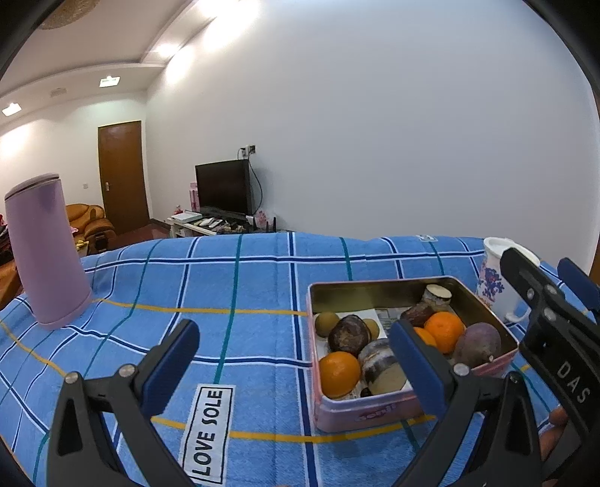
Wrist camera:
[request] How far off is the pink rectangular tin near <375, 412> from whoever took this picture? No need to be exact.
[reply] Approx. 5in.
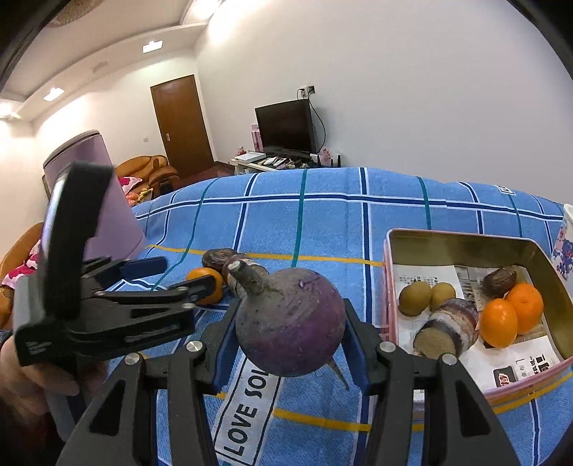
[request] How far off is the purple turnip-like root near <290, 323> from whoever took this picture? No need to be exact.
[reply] Approx. 3in.
